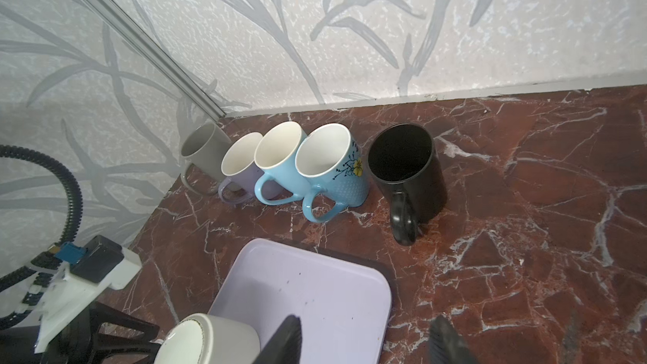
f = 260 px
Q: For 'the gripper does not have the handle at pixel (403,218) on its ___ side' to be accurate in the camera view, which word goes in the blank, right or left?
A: Left.
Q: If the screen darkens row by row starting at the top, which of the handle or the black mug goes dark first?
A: The black mug.
